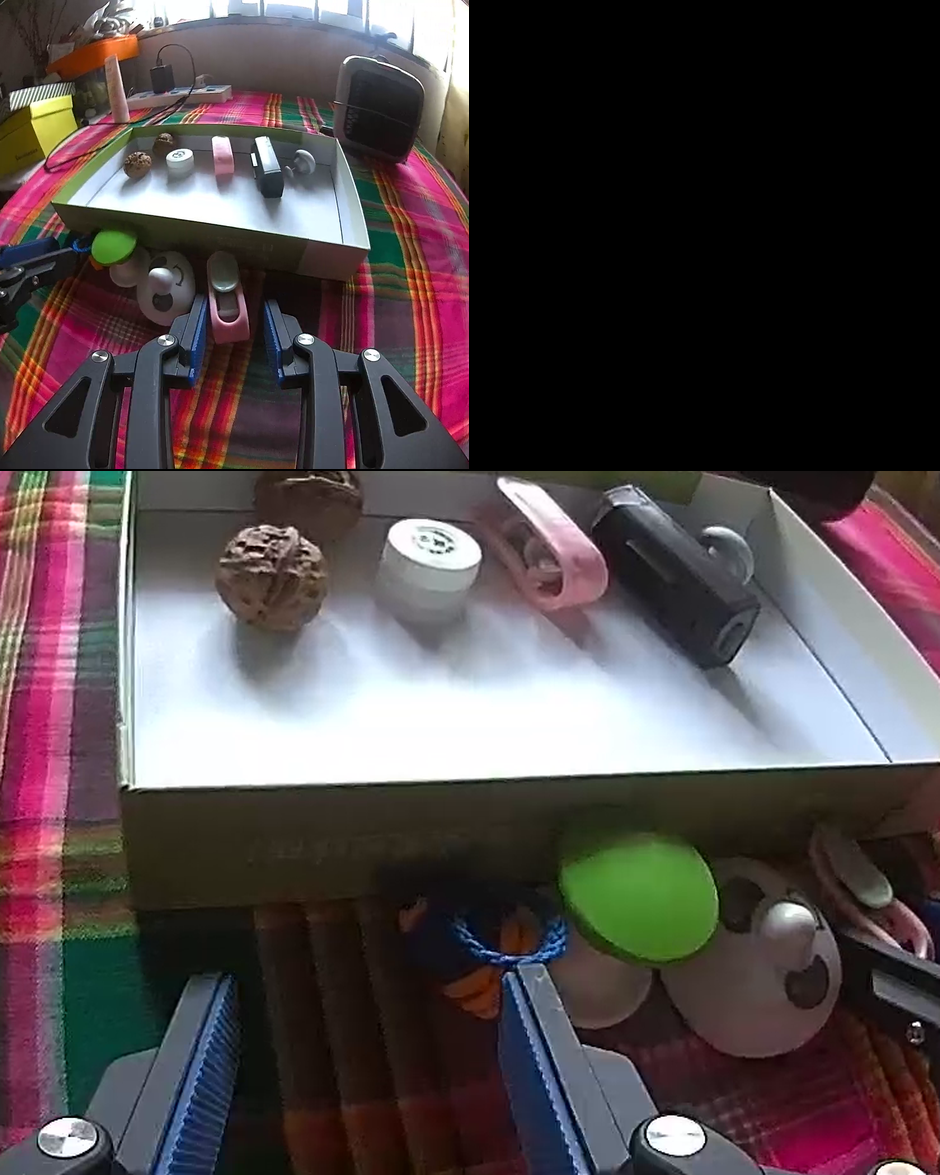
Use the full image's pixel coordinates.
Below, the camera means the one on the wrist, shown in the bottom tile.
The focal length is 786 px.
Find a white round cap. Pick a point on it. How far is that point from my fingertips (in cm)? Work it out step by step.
Where the fingertips would meet: at (366, 990), depth ≈ 13.1 cm
White round cap: at (427, 571), depth ≈ 20.5 cm
Ahead = object depth - fingertip depth = 20.5 - 13.1 = 7.4 cm
Right of the fingertips ≈ 1.7 cm
Down from the fingertips ≈ -9.3 cm
Distance = √(ahead² + right² + down²) = √(7.4² + 1.7² + (-9.3)²) = 12.0 cm
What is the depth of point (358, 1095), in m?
0.132
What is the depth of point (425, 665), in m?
0.207
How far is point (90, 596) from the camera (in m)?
0.202
